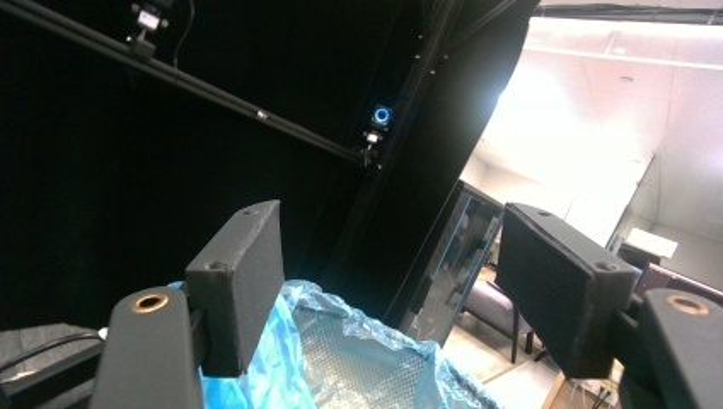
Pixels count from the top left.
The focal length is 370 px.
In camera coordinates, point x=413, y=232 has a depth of 158.7 cm.
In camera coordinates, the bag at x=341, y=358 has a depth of 29.4 cm.
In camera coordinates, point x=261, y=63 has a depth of 121.5 cm.
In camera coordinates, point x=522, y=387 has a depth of 271.7 cm.
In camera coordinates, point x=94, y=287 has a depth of 112.3 cm.
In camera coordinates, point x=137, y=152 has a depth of 106.7 cm.
